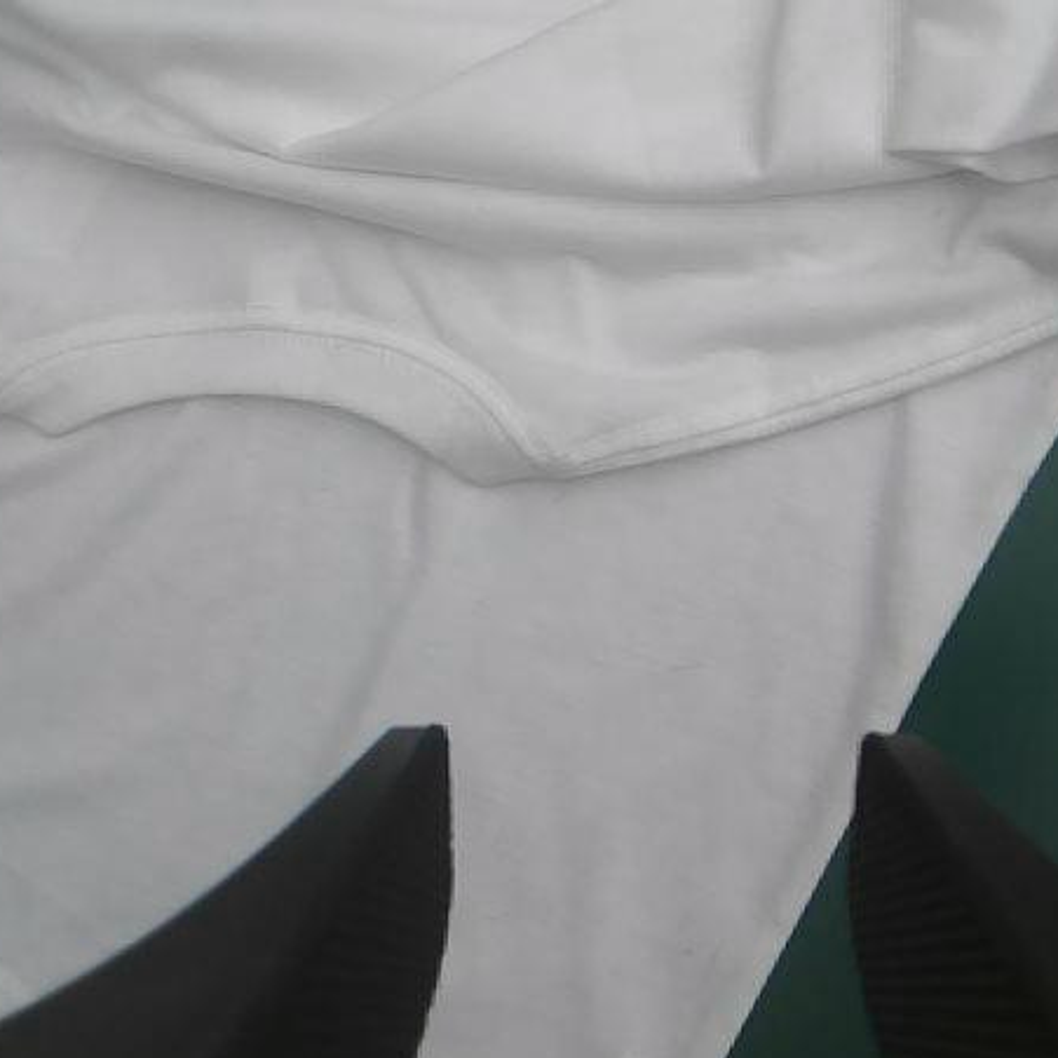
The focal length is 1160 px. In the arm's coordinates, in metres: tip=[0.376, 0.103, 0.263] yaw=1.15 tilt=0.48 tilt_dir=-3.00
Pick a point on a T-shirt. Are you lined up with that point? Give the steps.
T-shirt: at (477, 587)
Spot straight below the gripper: (822, 665)
Error right in the picture ≈ -0.093 m
Error up in the picture ≈ 0.017 m
Picture right, in the arm's axes = (cos(yaw), sin(yaw)) = (cos(1.15), sin(1.15)) = (0.408, 0.913)
Picture up, in the arm's axes = (-sin(yaw), cos(yaw)) = (-0.913, 0.408)
Move = error right · picture right + error up · picture up = -0.093 · (0.408, 0.913) + 0.017 · (-0.913, 0.408) = (-0.053, -0.078) m
Goal = tip + move = (0.376, 0.103) + (-0.053, -0.078) = (0.323, 0.025) m
Distance to move = √((-0.053)² + (-0.078)²) = 0.094 m
Lined up (within 0.02 m)? 0.094 ≥ 0.02, so no
